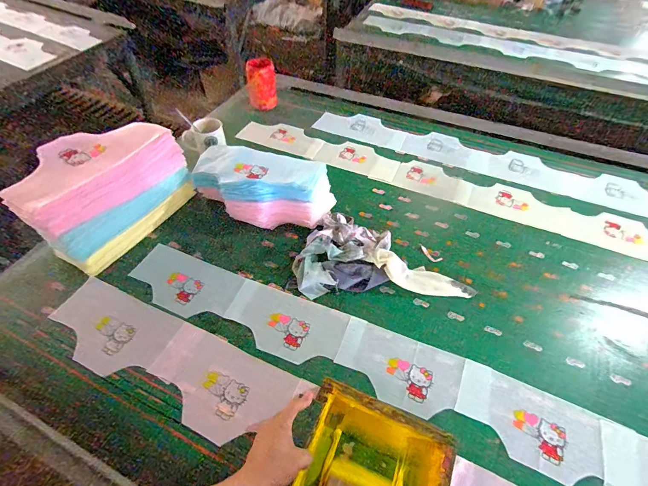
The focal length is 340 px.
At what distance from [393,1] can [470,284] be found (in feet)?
6.01

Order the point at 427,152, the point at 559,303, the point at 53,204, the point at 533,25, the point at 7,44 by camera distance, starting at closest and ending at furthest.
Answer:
the point at 53,204, the point at 559,303, the point at 427,152, the point at 7,44, the point at 533,25

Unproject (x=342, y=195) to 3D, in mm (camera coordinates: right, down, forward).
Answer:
(52, -129, 923)

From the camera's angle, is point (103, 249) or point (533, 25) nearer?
point (103, 249)

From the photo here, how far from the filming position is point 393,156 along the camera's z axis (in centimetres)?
104.8

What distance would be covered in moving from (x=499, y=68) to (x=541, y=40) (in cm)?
26.0

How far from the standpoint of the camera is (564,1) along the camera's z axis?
1728 millimetres

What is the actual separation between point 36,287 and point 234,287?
41.5 cm

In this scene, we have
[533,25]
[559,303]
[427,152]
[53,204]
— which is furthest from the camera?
[533,25]

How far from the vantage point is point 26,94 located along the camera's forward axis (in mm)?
1354

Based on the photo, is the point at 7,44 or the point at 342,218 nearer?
the point at 342,218

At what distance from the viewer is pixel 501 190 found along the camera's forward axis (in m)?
0.95

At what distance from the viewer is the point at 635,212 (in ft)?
2.90

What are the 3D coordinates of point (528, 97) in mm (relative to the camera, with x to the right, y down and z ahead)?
(887, -632, 1474)

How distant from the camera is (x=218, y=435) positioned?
0.58m

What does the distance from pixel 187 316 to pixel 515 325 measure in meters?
0.68

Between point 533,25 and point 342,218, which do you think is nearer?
point 342,218

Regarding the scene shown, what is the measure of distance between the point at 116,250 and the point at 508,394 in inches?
34.25

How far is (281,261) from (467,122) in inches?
48.75

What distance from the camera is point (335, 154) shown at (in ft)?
3.39

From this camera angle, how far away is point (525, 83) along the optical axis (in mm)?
1448

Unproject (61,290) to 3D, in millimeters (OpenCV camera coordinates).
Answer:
(-576, 105, 745)

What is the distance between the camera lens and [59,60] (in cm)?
139.2
